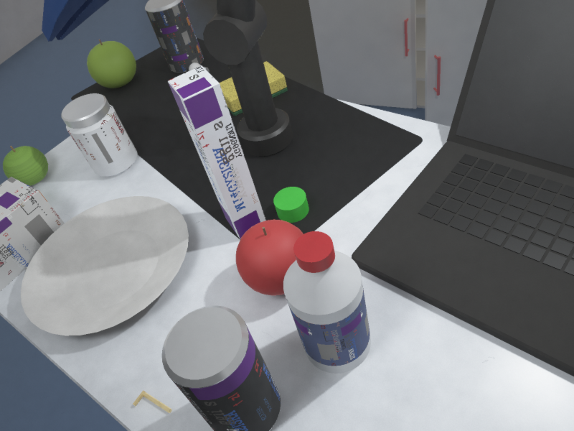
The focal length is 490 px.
> Is the bottle at (x=328, y=304) less than 90 centimetres out from the lens?
A: No B: Yes
B
> Is the plate at (x=104, y=266) less than 140 centimetres out from the lens?
A: Yes B: No
A
> Is the hex key at (x=152, y=400) less than 100 centimetres out from the lens?
A: Yes B: No
A
> Is the surface at (x=95, y=57) less than 58 centimetres out from the lens?
A: Yes B: No
B
> Is the box at (x=218, y=146) less than 29 centimetres out from the lens?
A: No B: Yes
A
> Is the surface at (x=501, y=153) less than 100 centimetres out from the lens?
A: No B: Yes
B
> Give an estimate of the distance between the hex key at (x=152, y=400) and the plate at (x=104, y=266).
A: 37 centimetres B: 20 centimetres
B
> Which is more close to camera, the surface at (x=351, y=182) or the surface at (x=220, y=133)?
A: the surface at (x=351, y=182) B: the surface at (x=220, y=133)
B
